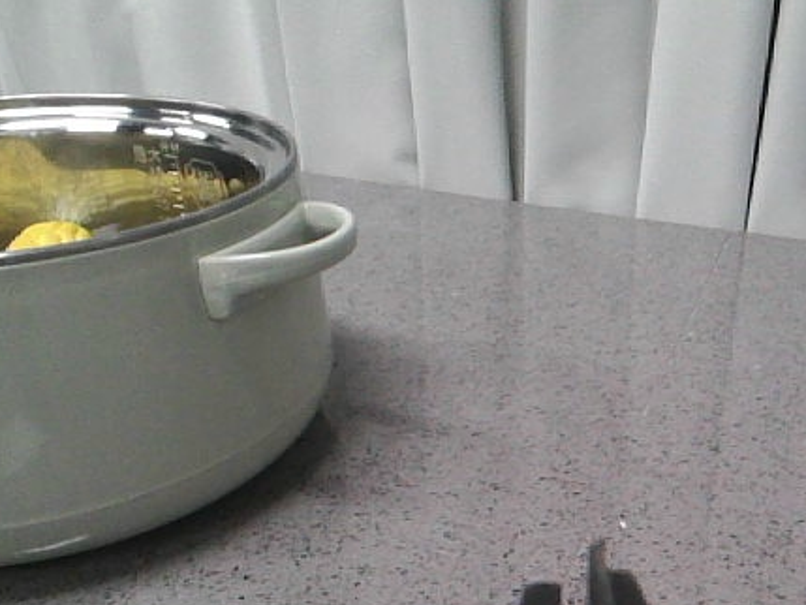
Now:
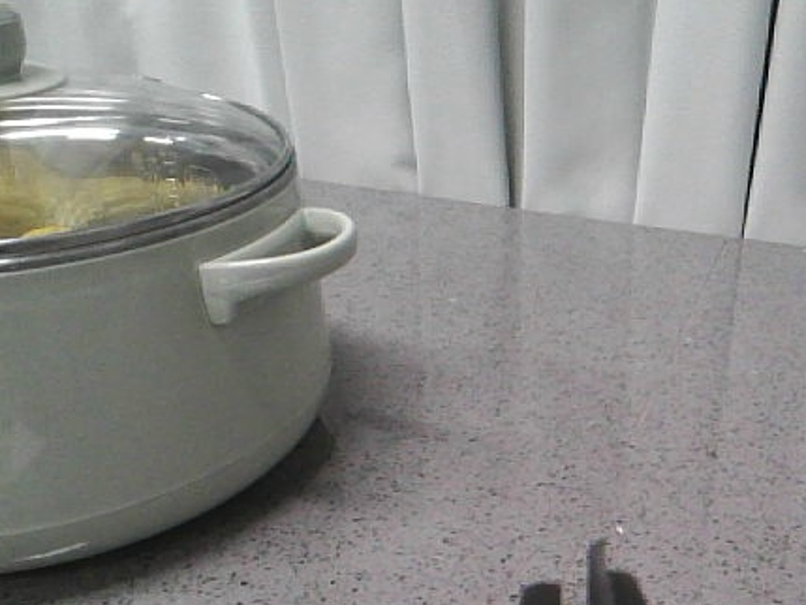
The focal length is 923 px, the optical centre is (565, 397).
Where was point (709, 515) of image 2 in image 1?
[712, 510]
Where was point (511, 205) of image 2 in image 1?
[514, 199]
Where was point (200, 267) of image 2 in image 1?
[199, 261]
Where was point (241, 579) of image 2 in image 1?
[243, 573]
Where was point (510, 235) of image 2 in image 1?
[512, 229]
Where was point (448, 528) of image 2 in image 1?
[450, 523]
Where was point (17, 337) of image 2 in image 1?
[18, 330]
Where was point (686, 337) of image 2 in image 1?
[689, 331]
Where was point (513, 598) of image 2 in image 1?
[516, 593]
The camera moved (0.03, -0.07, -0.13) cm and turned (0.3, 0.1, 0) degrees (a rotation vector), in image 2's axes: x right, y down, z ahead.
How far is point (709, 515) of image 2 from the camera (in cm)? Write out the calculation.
Same point in image 1: (712, 510)
Lens distortion: small
Corrected for the turn = (712, 510) rotated by (-0.3, -0.1, 0) degrees = (710, 515)
Disparity in x = 710 − 709 = 1 px, too small to triangulate
Depth by eye ≈ 41.8 cm
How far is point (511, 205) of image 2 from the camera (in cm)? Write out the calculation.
Same point in image 1: (514, 199)
Lens distortion: small
Corrected for the turn = (514, 199) rotated by (-0.3, -0.1, 0) degrees = (512, 204)
Disparity in x = 512 − 511 = 1 px, too small to triangulate
Depth by eye ≈ 79.6 cm
